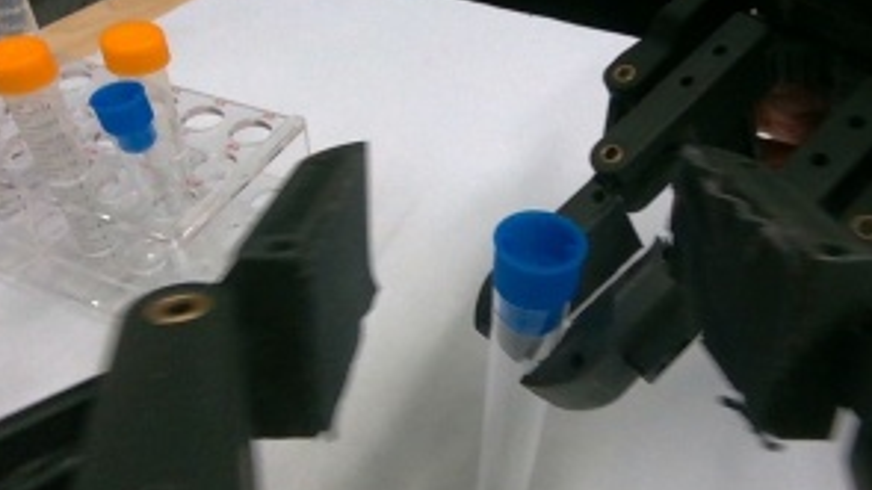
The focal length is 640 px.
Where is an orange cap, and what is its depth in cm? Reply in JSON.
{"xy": [19, 66], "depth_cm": 20.6}
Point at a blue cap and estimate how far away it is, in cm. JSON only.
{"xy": [116, 101], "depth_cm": 19.8}
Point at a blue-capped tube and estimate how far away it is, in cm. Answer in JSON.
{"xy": [539, 240], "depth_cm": 12.4}
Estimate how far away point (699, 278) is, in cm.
9.2
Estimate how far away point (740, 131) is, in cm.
15.9
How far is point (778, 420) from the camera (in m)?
0.075
